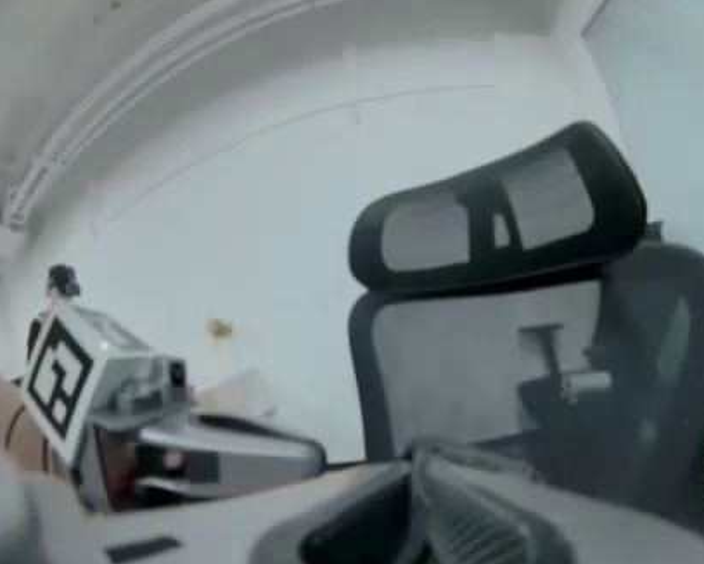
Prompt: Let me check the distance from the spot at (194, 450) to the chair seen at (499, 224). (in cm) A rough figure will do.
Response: 33 cm

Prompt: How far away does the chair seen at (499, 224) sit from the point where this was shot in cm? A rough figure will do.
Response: 27 cm

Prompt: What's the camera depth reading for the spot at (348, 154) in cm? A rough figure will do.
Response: 144 cm

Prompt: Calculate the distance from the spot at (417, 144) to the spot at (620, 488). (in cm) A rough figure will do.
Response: 157 cm

